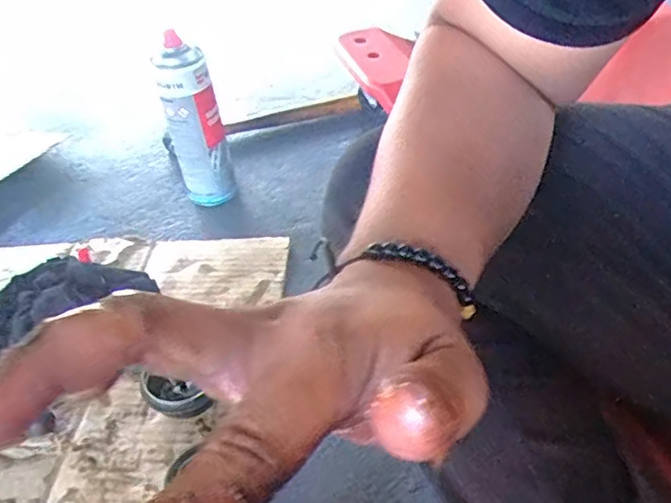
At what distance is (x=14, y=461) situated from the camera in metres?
0.518

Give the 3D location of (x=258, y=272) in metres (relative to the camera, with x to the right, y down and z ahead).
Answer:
(-0.087, 0.024, 0.668)

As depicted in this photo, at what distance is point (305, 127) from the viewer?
34.41 inches

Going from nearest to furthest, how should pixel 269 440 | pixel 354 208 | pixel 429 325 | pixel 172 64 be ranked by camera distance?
pixel 269 440 → pixel 429 325 → pixel 354 208 → pixel 172 64

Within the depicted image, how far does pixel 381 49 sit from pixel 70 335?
74.2cm

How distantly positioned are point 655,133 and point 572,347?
0.153m

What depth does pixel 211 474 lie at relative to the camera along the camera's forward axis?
0.137m

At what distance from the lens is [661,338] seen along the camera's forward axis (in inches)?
14.33

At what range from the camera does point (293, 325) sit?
0.183 metres

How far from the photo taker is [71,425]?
1.769 feet

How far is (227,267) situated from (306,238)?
0.101m

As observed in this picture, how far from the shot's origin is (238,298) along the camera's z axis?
641 millimetres

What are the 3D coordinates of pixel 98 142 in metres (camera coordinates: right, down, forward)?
(-0.352, -0.163, 0.879)

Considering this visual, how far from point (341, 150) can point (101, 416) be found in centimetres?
48.6

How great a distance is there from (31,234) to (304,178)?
36.4 centimetres

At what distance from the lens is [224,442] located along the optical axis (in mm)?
144

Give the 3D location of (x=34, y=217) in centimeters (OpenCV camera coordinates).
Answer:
(-39.8, -4.5, 78.0)

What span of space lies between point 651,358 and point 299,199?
0.484 meters

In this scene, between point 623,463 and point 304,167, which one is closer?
point 623,463

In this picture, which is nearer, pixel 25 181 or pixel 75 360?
pixel 75 360

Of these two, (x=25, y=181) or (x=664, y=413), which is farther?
(x=25, y=181)

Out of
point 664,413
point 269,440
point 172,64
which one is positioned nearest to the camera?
point 269,440

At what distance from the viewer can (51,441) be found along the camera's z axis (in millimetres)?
530
